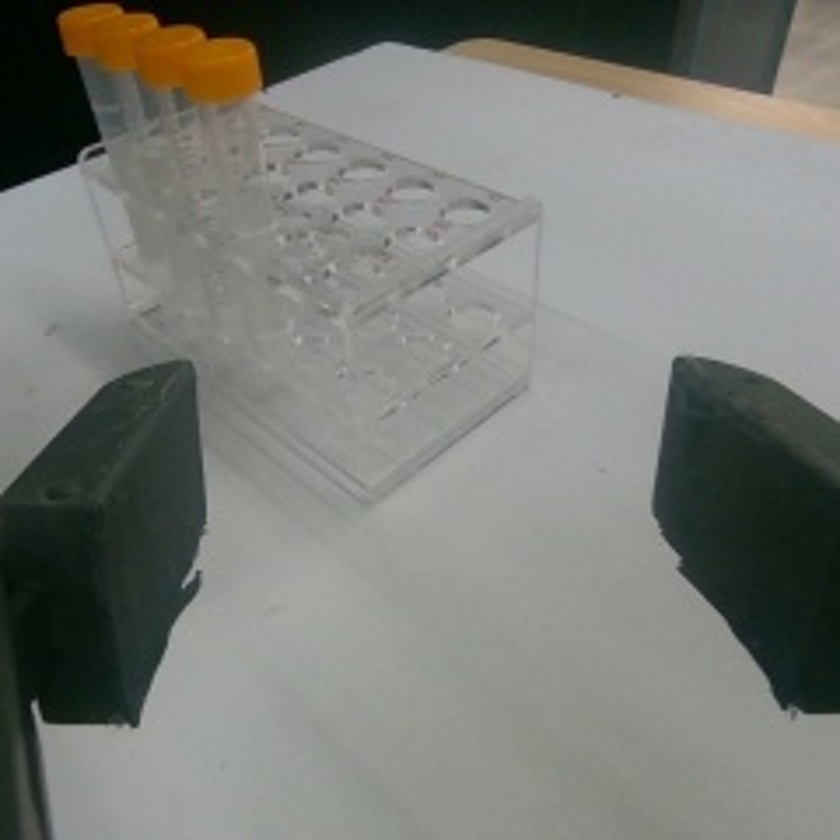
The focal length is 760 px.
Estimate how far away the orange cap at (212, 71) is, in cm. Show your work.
True size ≈ 2.0 cm
Edges: (183, 71), (257, 71)
Size in pixels = 257 − 183 = 74 px
Distance = focal length × true size / size in pixels = 760 × 2.0 / 74 = 20.5 cm
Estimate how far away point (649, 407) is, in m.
0.265
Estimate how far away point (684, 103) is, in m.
0.508
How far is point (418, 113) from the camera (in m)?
0.477
